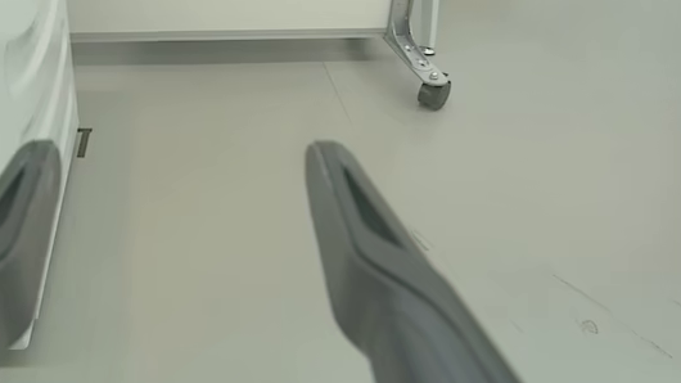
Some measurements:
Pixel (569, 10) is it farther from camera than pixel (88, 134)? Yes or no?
Yes.

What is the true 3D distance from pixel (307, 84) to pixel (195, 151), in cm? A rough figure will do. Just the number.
30

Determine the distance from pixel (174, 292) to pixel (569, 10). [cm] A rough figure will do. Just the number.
123

